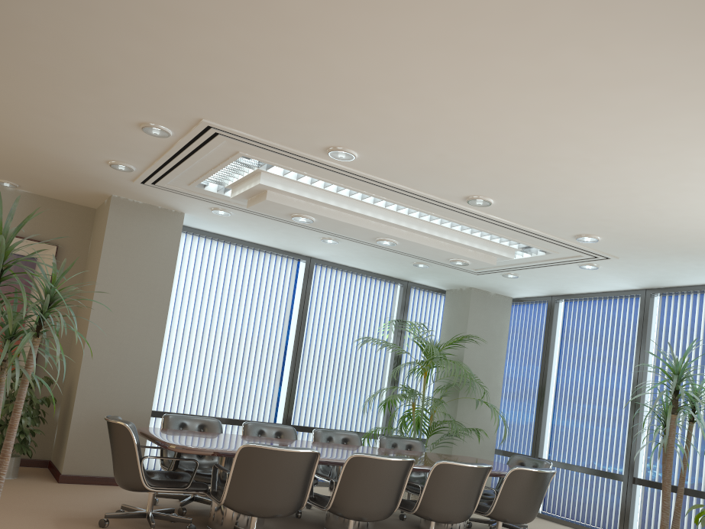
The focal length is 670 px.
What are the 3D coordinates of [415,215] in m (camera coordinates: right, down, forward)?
(0.61, -0.46, 6.49)

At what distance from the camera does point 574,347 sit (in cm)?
909

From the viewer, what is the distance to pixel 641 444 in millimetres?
7800

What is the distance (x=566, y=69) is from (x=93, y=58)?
2683mm

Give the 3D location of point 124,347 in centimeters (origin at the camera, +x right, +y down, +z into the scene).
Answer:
(-244, 89, 720)

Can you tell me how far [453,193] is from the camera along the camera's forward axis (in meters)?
5.60

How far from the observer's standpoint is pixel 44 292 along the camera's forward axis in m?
3.41

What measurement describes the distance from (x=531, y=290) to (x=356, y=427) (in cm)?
312

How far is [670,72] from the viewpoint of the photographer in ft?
10.9

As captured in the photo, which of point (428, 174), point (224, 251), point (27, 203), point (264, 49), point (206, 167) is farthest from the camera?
point (224, 251)

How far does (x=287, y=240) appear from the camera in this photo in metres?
8.32

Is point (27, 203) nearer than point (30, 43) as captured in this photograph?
No

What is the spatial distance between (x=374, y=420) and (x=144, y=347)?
3.68 m

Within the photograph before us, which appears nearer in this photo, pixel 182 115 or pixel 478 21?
pixel 478 21

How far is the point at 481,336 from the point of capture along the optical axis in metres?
9.70

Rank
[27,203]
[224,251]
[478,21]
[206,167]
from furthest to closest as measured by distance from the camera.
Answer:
[224,251] → [27,203] → [206,167] → [478,21]

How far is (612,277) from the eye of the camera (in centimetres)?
782

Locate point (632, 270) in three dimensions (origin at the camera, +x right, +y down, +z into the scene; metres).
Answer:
(3.06, 0.07, 7.36)

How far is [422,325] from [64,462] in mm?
5327

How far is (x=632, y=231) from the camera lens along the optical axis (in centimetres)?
592

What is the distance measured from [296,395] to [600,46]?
6.72 meters

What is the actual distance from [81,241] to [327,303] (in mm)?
3252
